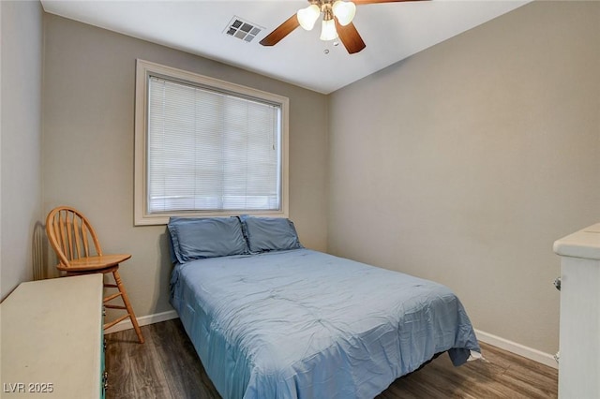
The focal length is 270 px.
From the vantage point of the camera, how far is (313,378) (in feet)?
3.41

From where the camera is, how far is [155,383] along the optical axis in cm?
171

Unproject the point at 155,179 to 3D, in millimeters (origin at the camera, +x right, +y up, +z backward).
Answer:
(-1429, 199, -2637)

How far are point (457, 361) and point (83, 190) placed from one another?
124 inches

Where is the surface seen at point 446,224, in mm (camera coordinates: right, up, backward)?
(1386, -235, -2523)

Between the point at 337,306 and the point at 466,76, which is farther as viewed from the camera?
the point at 466,76

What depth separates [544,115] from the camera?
6.50ft

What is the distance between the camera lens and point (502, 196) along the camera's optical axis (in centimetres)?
217

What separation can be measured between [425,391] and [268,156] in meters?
2.74

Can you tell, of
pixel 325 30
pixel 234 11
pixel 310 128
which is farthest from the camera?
pixel 310 128

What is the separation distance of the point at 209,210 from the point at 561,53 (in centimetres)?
328

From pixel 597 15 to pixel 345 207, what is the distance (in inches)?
104

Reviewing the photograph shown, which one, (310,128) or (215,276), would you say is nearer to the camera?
(215,276)

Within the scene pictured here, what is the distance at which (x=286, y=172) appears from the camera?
3498 millimetres

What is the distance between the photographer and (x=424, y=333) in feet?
4.97

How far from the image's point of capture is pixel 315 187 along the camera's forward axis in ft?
12.5

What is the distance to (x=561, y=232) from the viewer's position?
6.22ft

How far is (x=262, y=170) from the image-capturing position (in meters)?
3.37

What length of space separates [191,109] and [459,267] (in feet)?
10.1

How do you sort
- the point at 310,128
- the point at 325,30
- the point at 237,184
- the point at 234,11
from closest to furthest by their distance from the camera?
the point at 325,30 → the point at 234,11 → the point at 237,184 → the point at 310,128

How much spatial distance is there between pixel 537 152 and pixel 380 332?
1.86 metres

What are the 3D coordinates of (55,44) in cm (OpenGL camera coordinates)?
(-200, 127, -218)

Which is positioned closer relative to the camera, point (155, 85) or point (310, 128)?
point (155, 85)
